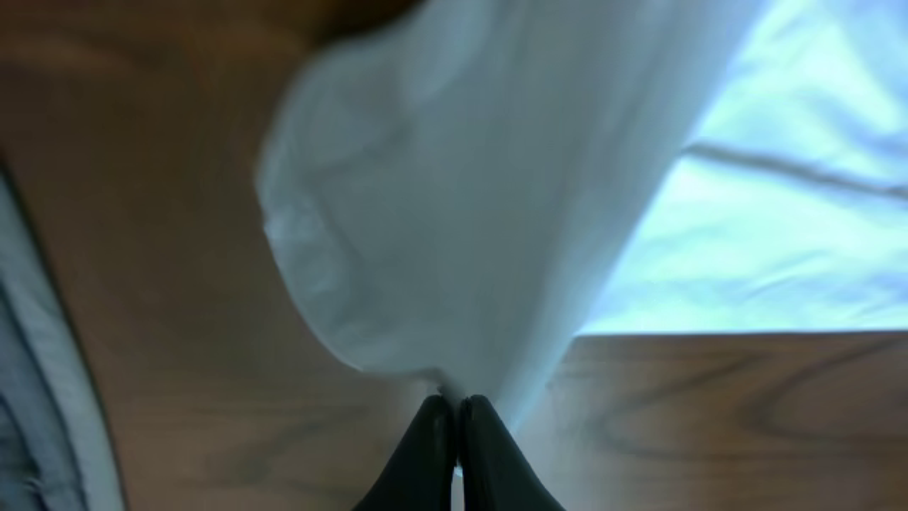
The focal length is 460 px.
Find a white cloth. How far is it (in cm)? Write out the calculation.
Position in the image: (480, 129)
Opposite edges: (325, 56), (633, 226)
Size in the image = √((633 − 325)² + (226 − 56)²) = 352 px
Physical size ≈ 15.5 cm
Depth = focal length × physical size ÷ size in the image = 460 × 15.5 ÷ 352 = 20.3 cm
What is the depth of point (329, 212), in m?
0.21
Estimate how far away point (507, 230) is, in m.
0.21
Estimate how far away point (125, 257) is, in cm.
21.2
